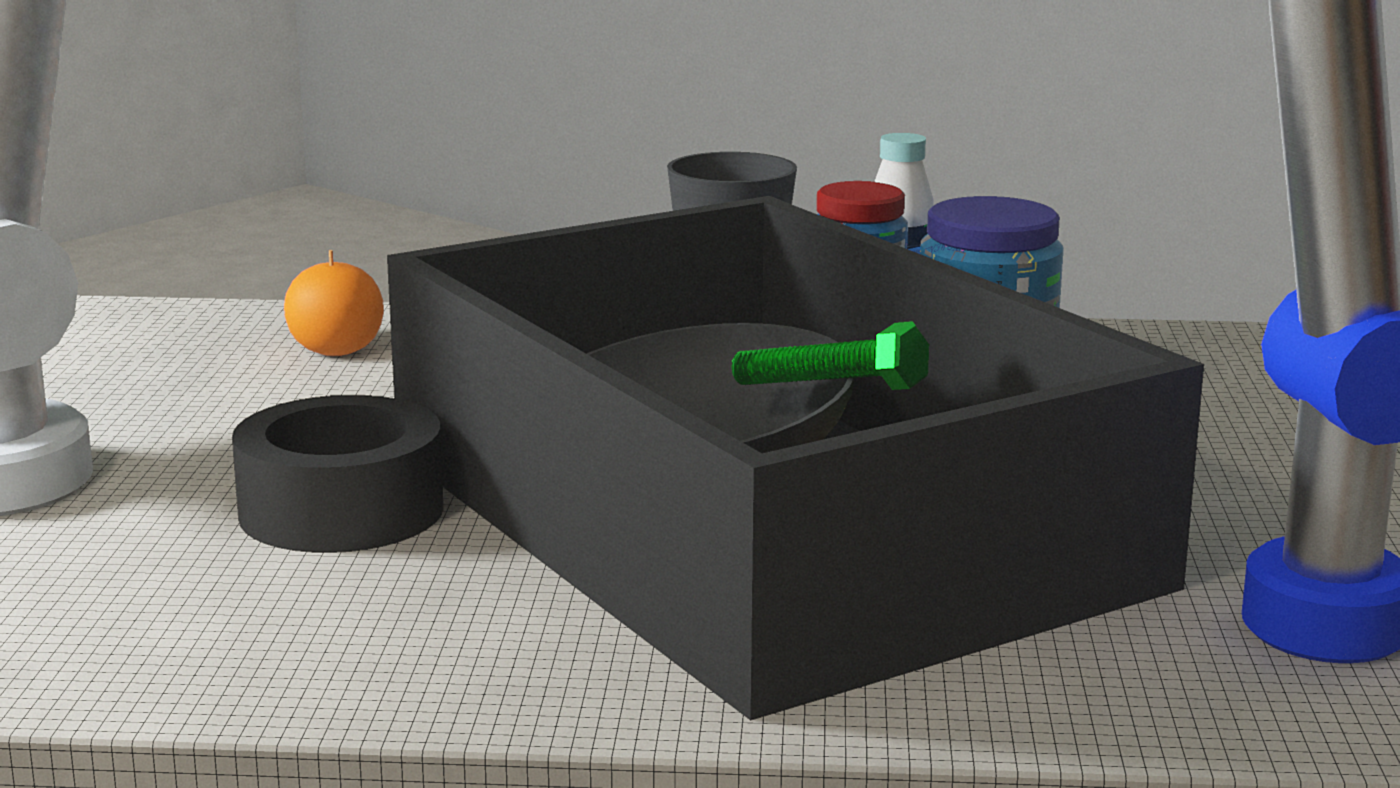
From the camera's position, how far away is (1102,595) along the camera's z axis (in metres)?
1.021

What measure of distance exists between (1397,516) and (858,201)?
0.372 meters

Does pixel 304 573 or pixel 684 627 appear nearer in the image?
pixel 684 627

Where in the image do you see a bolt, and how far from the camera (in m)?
(841, 360), 1.124 m

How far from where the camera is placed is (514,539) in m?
1.105

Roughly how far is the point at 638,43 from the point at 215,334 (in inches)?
118.86

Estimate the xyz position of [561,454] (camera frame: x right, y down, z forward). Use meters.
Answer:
(-0.069, 0.030, 1.038)

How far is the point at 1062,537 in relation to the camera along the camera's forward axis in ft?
3.261

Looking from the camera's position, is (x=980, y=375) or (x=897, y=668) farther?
(x=980, y=375)

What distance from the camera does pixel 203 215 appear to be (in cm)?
489.5

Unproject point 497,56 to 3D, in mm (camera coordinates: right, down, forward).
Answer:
(-449, -748, 4640)

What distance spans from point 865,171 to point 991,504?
3.156 metres

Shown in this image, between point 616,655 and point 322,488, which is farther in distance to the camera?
point 322,488

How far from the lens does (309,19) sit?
16.452ft

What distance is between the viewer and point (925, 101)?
155.26 inches

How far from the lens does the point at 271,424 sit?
1.135m

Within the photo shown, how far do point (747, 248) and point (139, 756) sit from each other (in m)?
0.542

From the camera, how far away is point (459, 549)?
43.14 inches
